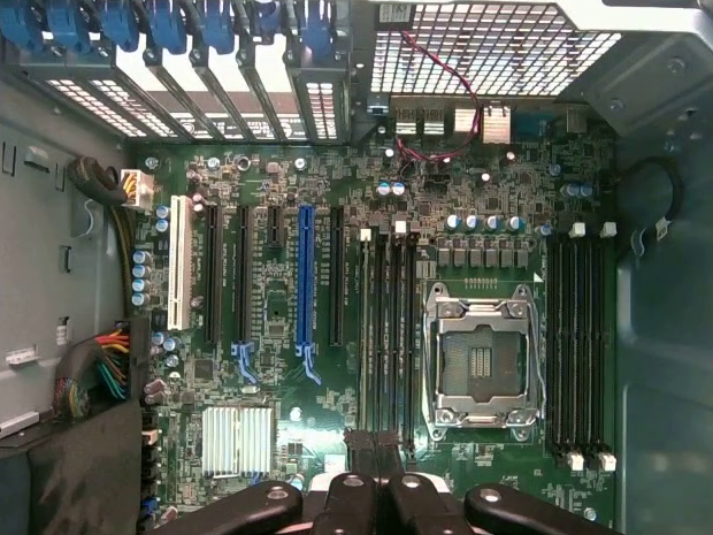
Work out how much farther pixel 619,313 lies from the camera than pixel 124,35 does.
[a] 47.9 cm [b] 5.7 cm [c] 11.6 cm [d] 23.6 cm
[c] 11.6 cm
In this image, which is closer: pixel 667,437 or pixel 507,197?
[a] pixel 507,197 [b] pixel 667,437
[b] pixel 667,437
So how far is pixel 314,31 from pixel 507,197?
[a] 17.6 cm [b] 9.3 cm
[a] 17.6 cm
What distance is pixel 301,8 from the camera at?
[a] 12.2 cm [b] 8.3 cm [c] 17.9 cm
[c] 17.9 cm
How far into the scene is pixel 314,31, counting from the camera?
[a] 8.7 cm [b] 2.0 cm [c] 4.2 cm [d] 18.3 cm
[d] 18.3 cm
Say the depth of pixel 274,93.
[a] 101.8 cm [b] 216.2 cm [c] 22.6 cm [d] 48.0 cm
[c] 22.6 cm
